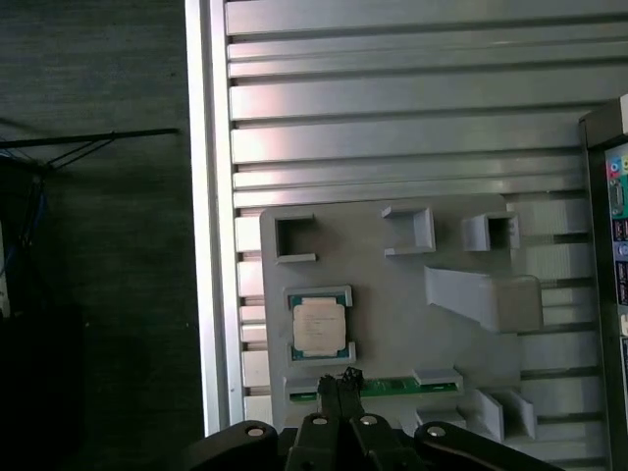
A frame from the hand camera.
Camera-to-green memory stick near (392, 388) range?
The depth is 320 millimetres.
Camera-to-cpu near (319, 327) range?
The depth is 324 millimetres.
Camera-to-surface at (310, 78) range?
The depth is 353 millimetres.
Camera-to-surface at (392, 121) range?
The depth is 350 millimetres.
